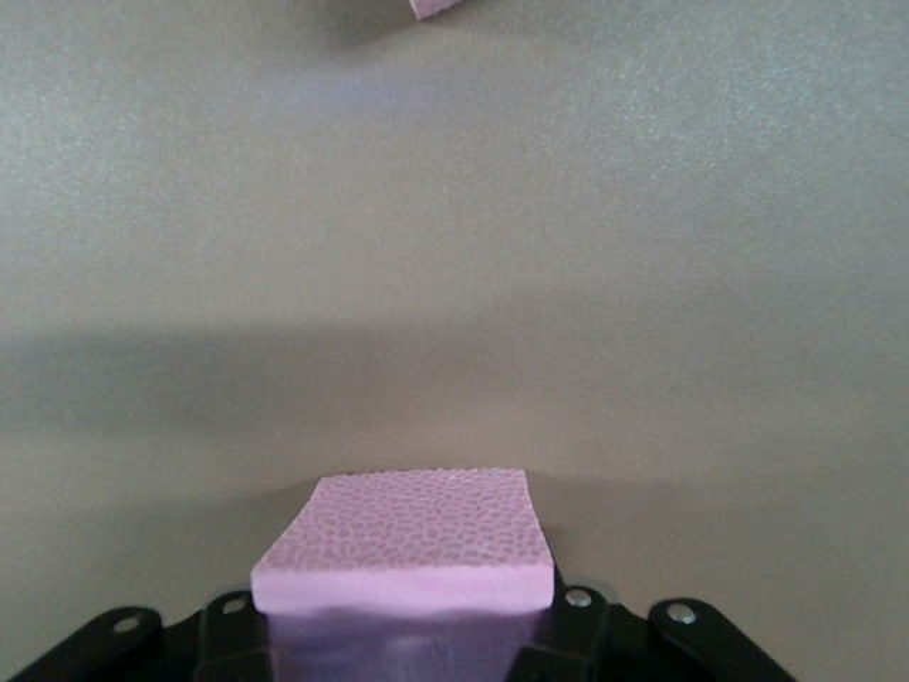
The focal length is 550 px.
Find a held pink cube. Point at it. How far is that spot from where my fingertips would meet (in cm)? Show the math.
Where the fingertips would meet: pixel (421, 543), depth ≈ 16.4 cm
Held pink cube: pixel (405, 540), depth ≈ 11.7 cm
Ahead = object depth - fingertip depth = 11.7 - 16.4 = -4.7 cm
Right of the fingertips ≈ 0.0 cm
Down from the fingertips ≈ -1.8 cm
Straight-line distance = sqrt(ahead^2 + right^2 + down^2) = sqrt((-4.7)^2 + 0.0^2 + (-1.8)^2) = 5.0 cm
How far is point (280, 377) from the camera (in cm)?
15.8
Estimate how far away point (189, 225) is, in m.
0.150
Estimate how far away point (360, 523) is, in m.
0.127
